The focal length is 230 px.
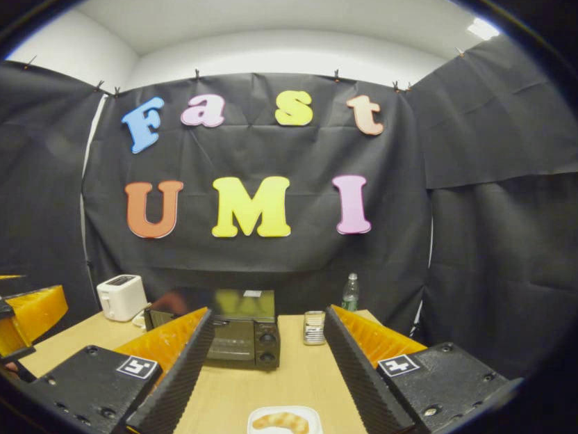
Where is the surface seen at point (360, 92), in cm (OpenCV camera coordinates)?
(46.7, -87.7, 113.6)

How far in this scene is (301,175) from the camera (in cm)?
105.9

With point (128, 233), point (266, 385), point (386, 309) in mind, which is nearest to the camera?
point (266, 385)

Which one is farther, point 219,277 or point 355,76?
point 355,76

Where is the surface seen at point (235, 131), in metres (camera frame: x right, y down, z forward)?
(-0.260, -0.488, 1.019)

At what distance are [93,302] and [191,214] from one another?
2.435 ft

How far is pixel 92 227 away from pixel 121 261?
0.254 m

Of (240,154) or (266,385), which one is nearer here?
(266,385)

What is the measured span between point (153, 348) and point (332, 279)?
1003 mm

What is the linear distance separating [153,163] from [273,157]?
1.941ft

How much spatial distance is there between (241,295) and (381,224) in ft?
2.550

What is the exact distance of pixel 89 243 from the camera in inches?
29.78

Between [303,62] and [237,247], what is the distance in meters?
1.349

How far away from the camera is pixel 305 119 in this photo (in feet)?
3.552

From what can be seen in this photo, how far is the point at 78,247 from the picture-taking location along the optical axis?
0.646 meters

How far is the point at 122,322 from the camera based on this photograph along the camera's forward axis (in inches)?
22.46

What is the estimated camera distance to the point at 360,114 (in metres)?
1.113

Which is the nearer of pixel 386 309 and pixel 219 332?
pixel 219 332

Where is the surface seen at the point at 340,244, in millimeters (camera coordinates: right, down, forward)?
(241, 143, 1015)

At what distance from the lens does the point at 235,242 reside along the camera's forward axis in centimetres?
98.4

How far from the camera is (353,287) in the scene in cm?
78.9

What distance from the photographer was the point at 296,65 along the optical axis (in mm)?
1105

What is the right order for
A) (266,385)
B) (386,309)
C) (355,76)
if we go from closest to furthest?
(266,385), (386,309), (355,76)
